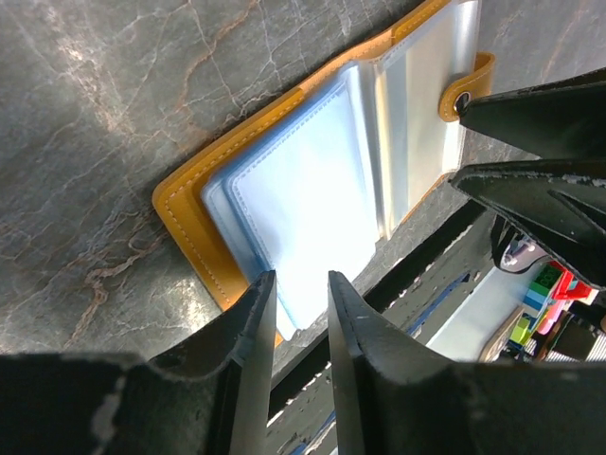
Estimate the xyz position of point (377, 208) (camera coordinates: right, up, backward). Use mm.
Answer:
(33, 9, -184)

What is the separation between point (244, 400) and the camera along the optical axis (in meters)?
0.066

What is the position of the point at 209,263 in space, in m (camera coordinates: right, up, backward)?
(-0.030, -0.012, -0.132)

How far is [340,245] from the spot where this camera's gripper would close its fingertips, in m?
0.032

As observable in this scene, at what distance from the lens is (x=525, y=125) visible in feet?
0.601

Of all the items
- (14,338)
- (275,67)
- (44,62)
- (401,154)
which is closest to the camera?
(44,62)

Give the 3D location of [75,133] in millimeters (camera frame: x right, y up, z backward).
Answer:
(-51, 21, -92)

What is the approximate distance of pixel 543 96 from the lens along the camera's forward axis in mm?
169

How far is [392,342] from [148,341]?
88 mm

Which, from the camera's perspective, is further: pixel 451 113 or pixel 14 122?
pixel 451 113

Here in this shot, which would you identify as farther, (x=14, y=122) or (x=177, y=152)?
(x=177, y=152)

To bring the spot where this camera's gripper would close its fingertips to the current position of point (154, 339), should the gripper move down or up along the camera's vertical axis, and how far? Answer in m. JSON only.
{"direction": "down", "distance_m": 0.018}

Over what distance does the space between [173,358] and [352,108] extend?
0.103m

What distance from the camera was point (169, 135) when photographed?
0.354 ft

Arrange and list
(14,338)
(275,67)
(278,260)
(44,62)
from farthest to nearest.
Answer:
(278,260), (275,67), (14,338), (44,62)

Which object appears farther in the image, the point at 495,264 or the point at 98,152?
the point at 495,264

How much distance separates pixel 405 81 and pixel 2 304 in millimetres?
146

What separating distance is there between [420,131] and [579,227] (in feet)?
0.248

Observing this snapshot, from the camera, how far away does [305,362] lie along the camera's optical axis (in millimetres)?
239

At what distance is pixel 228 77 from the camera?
11.3cm

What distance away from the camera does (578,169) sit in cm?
14.4

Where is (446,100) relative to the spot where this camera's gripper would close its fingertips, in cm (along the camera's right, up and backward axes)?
(6.5, 7.6, -3.4)

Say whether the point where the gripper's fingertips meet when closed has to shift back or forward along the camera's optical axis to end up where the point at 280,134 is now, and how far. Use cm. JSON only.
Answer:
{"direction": "back", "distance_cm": 2.5}

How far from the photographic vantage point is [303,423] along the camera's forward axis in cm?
26.0

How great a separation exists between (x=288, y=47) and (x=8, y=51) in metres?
0.072

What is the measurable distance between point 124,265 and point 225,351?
53mm

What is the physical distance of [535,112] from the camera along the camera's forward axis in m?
0.176
